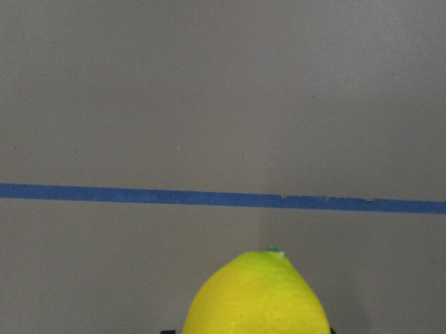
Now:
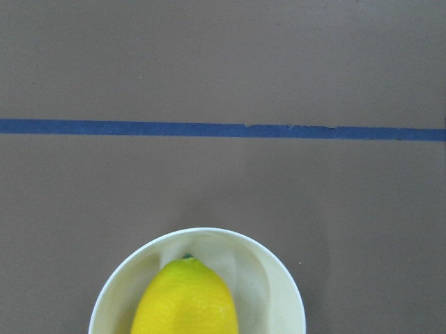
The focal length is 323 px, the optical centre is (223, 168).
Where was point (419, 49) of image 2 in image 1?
out of view
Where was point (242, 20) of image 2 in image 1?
[279, 92]
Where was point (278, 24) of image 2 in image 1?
[314, 95]
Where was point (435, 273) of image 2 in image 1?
out of view
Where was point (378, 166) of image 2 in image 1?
[417, 241]
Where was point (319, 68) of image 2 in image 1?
[355, 139]
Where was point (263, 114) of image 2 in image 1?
[299, 185]
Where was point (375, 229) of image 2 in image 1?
[415, 308]
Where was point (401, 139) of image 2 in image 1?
[440, 213]
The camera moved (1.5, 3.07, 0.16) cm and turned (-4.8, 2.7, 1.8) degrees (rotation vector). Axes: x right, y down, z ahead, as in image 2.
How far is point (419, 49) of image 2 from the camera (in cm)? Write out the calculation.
In image 1: out of view, so can't triangulate
Depth ≈ 25.8 cm
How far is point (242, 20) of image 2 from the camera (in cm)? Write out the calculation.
In image 1: (279, 92)
Lens distortion: small
Without the rotation = (279, 92) rotated by (4.8, -2.7, -1.8) degrees = (262, 62)
Parallax in y = 62 - 20 = 42 px
Pixels from centre = 62 - 168 = -106 px
Depth = (focal length × move down - pixels from centre × move ahead) / parallax = (323 × 3.07 - (-106) × 0.16) / 42 = (991.61 - (-16.96)) / 42 = 1008.57 / 42 = 24.0 cm
